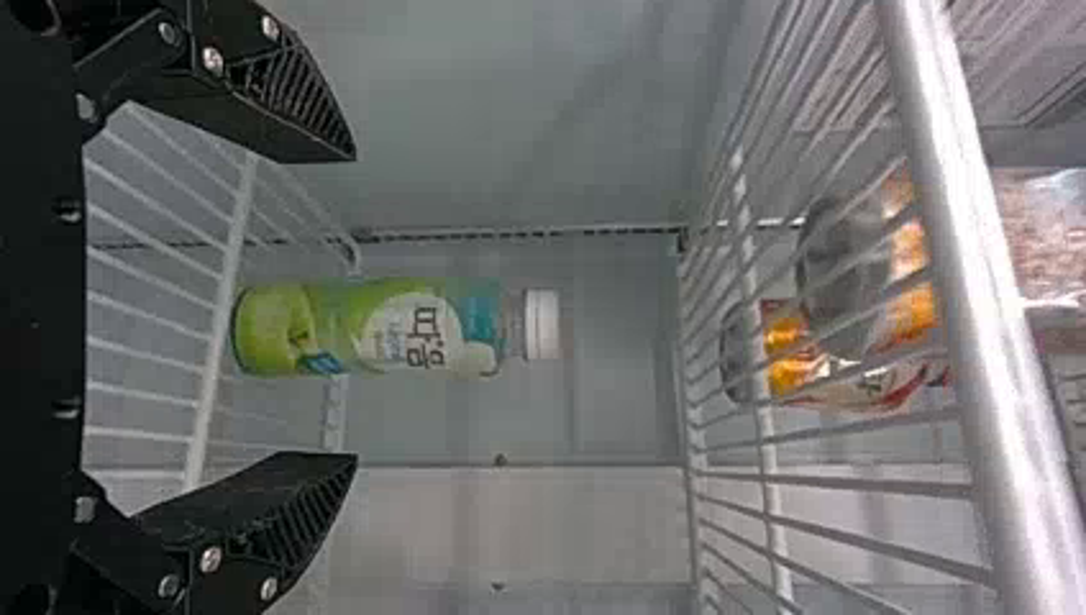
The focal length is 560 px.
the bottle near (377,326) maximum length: 173 millimetres
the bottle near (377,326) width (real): 51 millimetres
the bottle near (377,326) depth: 296 millimetres
